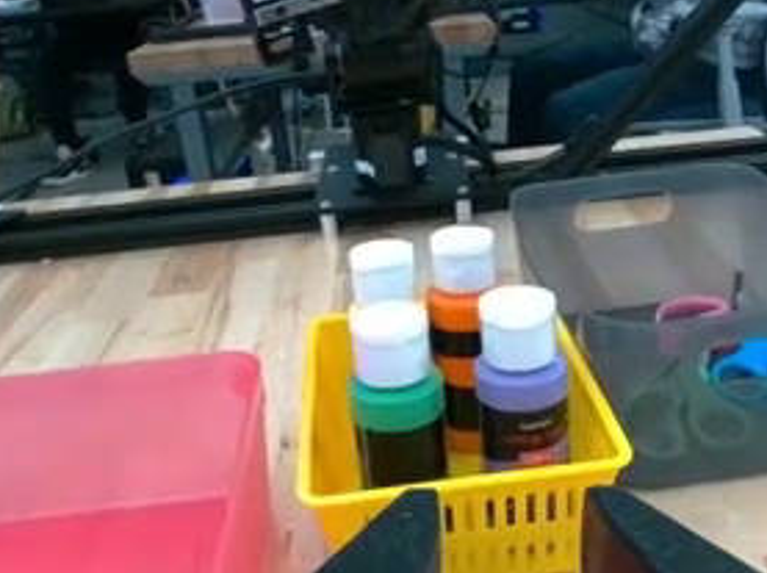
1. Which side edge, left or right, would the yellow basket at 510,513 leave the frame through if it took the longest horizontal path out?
Left
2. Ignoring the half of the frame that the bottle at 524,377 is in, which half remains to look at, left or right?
Left
